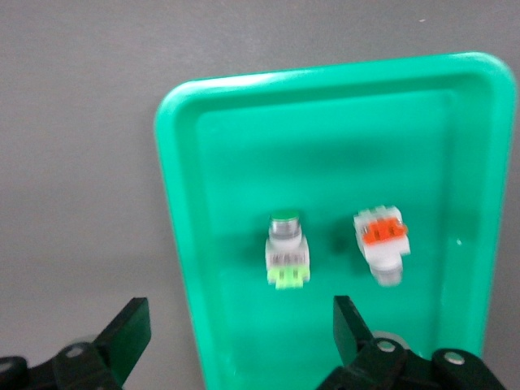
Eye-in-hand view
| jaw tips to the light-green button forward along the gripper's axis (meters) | 0.100 |
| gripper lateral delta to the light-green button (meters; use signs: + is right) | 0.030 |
